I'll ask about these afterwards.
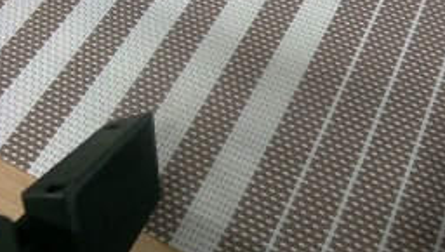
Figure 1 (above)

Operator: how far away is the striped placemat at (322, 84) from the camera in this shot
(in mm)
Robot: 110 mm.
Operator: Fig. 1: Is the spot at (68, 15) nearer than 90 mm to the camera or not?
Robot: Nope.
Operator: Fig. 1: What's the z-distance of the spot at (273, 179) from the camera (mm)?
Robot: 102 mm.
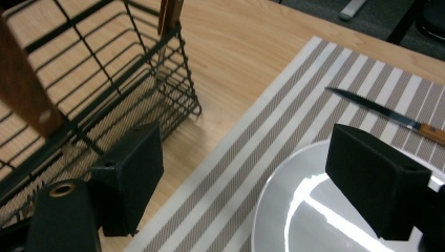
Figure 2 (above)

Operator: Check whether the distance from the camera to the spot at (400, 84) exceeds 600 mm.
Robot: Nope.
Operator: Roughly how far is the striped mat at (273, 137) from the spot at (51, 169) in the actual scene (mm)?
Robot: 253 mm.
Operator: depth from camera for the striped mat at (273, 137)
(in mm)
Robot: 259 mm.
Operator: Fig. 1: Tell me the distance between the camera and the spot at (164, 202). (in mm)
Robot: 104 mm.
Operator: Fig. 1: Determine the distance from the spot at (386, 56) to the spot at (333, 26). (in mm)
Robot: 19 mm.
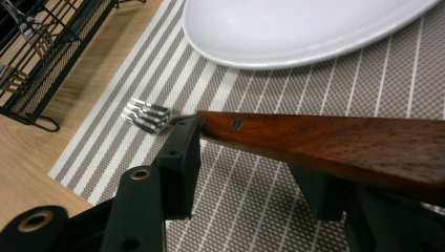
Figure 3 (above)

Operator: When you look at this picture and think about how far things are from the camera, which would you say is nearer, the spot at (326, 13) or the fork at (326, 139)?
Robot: The fork at (326, 139).
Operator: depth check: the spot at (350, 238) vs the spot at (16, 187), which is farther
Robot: The spot at (16, 187).
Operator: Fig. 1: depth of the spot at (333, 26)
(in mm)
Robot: 117 mm.
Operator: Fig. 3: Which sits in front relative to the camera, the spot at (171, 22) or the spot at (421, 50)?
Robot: The spot at (421, 50).
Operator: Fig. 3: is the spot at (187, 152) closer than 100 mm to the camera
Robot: Yep.
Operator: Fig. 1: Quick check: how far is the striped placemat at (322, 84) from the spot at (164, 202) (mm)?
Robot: 56 mm.
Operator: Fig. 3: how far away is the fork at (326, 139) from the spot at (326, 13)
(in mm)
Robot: 130 mm.
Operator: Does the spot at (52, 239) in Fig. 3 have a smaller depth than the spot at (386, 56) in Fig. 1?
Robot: Yep.
